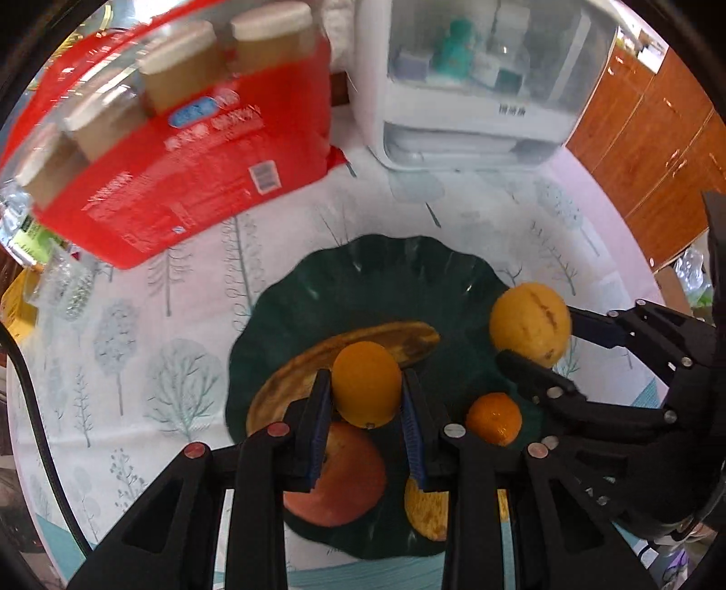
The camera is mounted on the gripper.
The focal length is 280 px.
Tell me the distance from the camera to point <311, 303>. [inches]
7.8

Estimate the real-world distance between point <188, 98> and point <515, 468>. [inches]
9.5

How far off is point <515, 468> from whoever took this picture? [inches]
2.4

What margin of depth does point <385, 183> have over point <188, 98>? [inches]
5.9

